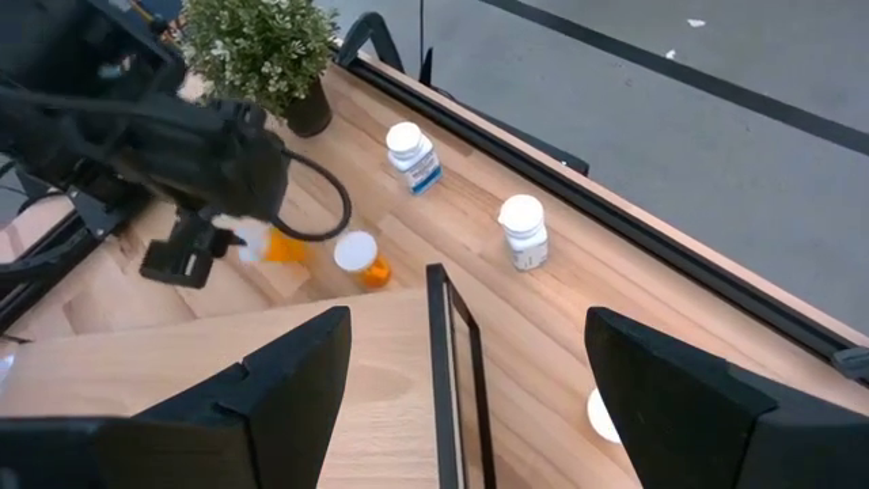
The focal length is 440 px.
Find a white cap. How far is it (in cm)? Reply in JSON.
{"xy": [357, 245], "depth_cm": 46.0}
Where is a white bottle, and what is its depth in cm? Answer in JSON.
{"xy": [414, 160], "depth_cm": 49.7}
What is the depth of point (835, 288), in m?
1.152
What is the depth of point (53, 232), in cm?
65.0
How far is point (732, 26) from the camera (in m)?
1.552
